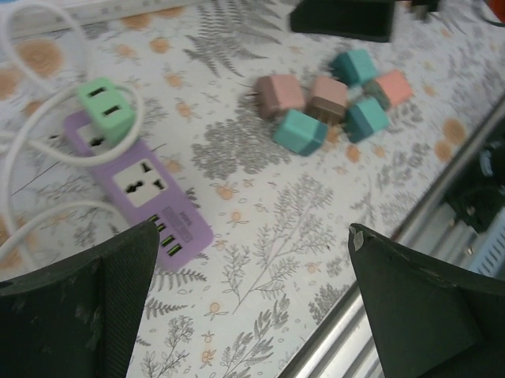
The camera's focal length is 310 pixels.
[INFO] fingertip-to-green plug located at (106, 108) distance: 14.9 cm
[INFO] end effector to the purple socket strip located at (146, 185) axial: 9.0 cm
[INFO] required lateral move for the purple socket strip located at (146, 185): left
